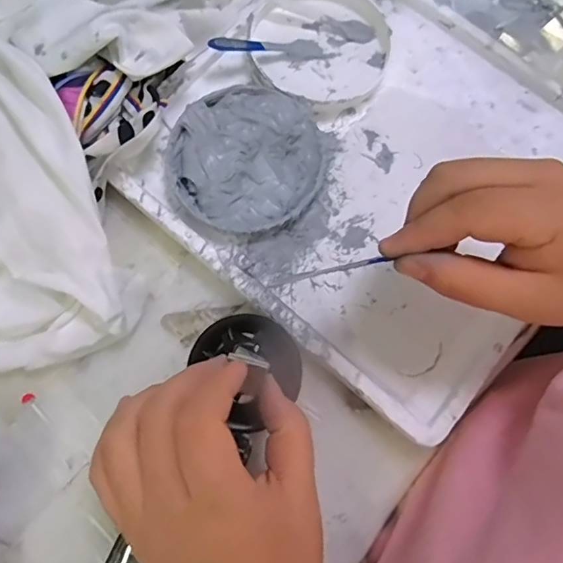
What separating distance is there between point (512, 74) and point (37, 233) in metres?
0.34

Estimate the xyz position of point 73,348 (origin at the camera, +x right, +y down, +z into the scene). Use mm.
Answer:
(-120, 38, 300)

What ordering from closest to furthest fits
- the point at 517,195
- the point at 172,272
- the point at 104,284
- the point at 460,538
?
the point at 517,195, the point at 460,538, the point at 104,284, the point at 172,272

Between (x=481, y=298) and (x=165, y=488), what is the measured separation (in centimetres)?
15.6

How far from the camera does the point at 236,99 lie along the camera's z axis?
0.33 metres

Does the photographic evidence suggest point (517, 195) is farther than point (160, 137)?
No

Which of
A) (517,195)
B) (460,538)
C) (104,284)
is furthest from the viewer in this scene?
(104,284)

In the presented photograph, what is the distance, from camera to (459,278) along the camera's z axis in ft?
0.77

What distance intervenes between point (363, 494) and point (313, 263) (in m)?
0.14

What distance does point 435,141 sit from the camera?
1.138 feet

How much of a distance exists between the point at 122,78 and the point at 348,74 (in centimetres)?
15.4

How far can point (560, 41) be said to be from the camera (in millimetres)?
379

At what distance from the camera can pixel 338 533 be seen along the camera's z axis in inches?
12.23

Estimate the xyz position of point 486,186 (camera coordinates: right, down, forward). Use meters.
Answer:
(0.090, -0.042, 0.226)

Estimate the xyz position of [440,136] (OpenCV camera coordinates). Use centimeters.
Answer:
(10.9, -10.0, 34.8)

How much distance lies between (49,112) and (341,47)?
202 mm

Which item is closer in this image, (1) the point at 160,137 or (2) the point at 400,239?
(2) the point at 400,239

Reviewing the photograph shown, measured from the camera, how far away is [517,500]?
23.5 centimetres

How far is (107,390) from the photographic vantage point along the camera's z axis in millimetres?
315

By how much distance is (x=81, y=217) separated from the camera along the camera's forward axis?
298 mm

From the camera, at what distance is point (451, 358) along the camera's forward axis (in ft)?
1.04

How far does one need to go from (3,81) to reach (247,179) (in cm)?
15.7

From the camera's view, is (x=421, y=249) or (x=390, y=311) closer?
(x=421, y=249)
